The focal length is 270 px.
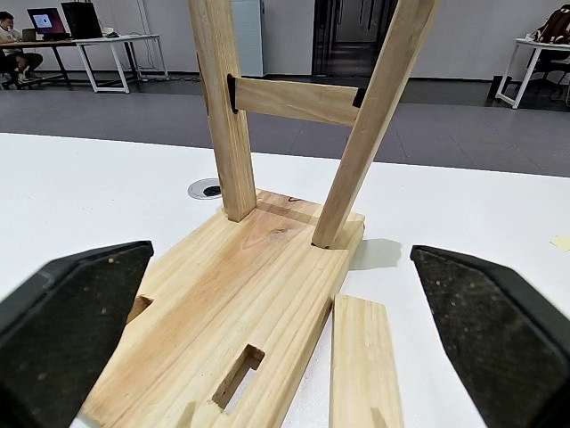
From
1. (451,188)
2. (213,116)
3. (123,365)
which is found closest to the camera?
(123,365)

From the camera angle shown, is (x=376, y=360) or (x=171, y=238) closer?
(x=376, y=360)

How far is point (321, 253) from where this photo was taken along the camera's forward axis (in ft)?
0.754

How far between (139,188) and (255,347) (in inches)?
11.83

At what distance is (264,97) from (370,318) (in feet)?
0.607

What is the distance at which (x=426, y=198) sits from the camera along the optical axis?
1.139 feet

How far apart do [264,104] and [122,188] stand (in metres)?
0.255

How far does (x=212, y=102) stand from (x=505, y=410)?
25.1 centimetres

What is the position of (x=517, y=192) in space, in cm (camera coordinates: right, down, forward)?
(31.1, -5.1, 35.7)

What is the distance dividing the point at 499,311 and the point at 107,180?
45.1cm

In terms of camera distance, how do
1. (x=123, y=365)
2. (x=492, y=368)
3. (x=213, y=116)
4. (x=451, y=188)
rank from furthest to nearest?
(x=451, y=188) → (x=213, y=116) → (x=123, y=365) → (x=492, y=368)

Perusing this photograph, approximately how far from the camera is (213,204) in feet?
1.113

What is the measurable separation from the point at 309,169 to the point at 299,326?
292mm

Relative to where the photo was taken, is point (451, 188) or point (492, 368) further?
point (451, 188)

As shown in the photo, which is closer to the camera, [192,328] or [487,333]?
[487,333]

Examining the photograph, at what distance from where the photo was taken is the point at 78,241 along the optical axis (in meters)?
0.278

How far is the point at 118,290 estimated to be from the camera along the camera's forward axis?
78mm

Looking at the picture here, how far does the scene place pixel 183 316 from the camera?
0.179m

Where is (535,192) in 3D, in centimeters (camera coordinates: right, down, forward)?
(33.5, -5.1, 35.7)

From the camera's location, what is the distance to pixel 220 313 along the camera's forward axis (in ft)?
0.592

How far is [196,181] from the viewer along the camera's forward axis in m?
0.387

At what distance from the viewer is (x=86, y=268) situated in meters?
0.066

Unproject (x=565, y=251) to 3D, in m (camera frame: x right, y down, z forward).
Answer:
(0.280, 0.021, 0.265)
